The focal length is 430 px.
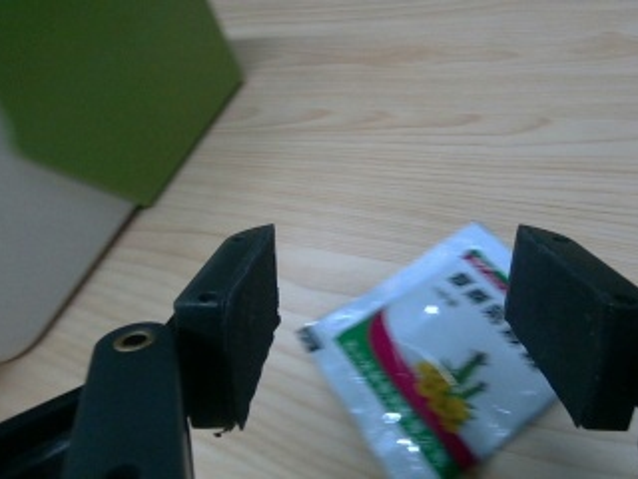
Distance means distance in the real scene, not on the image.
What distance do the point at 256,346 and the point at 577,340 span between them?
0.060 meters

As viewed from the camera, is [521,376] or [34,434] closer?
[34,434]

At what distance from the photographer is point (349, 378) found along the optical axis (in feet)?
0.468

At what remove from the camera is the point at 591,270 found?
7.6 centimetres

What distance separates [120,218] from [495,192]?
18.3 centimetres

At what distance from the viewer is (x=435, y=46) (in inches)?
10.34

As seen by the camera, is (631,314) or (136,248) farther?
(136,248)

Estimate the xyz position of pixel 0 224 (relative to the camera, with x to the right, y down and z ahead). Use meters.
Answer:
(-0.126, -0.006, 0.180)

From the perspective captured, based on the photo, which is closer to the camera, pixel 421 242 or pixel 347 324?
pixel 347 324

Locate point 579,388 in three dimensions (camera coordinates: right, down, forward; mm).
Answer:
(46, 26, 73)

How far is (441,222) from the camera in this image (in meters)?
0.178

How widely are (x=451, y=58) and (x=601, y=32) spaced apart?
81 millimetres

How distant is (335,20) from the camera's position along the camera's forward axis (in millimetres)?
322

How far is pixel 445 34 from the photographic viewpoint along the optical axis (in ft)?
0.880

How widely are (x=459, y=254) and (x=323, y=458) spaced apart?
0.085m

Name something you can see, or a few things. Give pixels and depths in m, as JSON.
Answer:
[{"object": "sachet", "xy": [427, 368], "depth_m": 0.134}]

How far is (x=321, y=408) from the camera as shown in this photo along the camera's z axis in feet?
0.477

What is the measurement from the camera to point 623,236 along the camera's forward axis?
0.493ft
